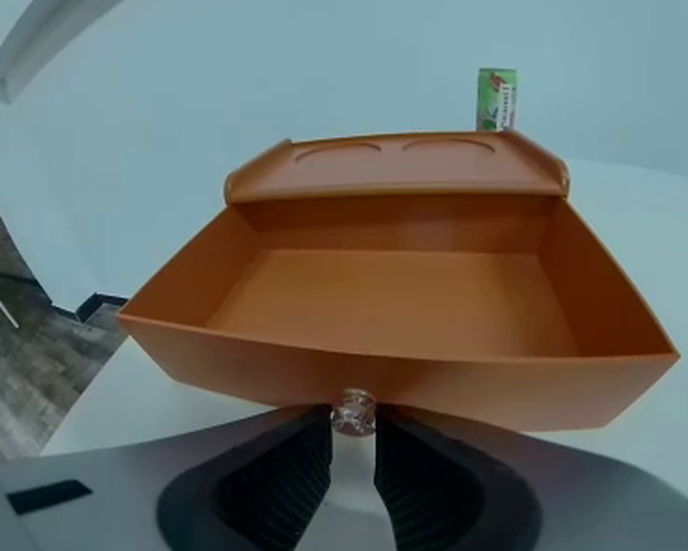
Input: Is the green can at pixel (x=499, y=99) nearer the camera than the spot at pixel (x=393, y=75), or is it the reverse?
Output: green can at pixel (x=499, y=99)
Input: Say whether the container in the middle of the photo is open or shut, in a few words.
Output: It's open
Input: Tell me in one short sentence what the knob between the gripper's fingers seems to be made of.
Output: It seems to be made of clear glass or plastic.
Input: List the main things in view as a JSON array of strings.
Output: ["orange-brown box", "clear knob", "green can", "white table", "gripper", "wood-look floor", "wall"]
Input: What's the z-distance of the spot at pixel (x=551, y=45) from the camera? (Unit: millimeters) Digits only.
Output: 419
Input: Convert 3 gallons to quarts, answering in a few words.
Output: 12 quarts
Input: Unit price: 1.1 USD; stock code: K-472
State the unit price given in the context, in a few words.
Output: 1.1 USD
